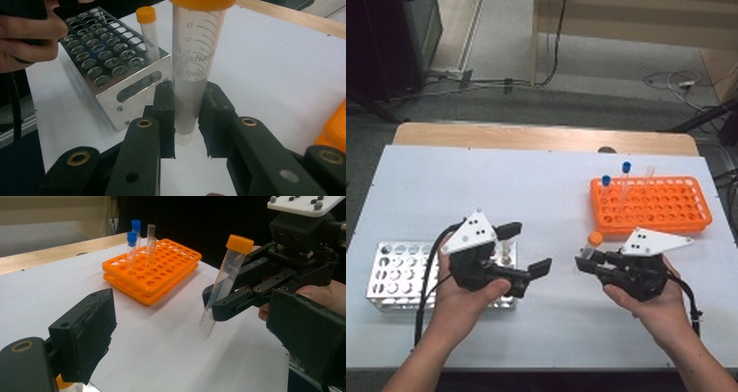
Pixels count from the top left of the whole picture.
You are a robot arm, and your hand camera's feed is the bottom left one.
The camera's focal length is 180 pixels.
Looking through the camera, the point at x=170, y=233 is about 132 cm away.
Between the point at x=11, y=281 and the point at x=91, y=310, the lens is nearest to the point at x=91, y=310.
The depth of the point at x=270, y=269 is 20 cm.
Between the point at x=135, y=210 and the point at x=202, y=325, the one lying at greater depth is the point at x=135, y=210.
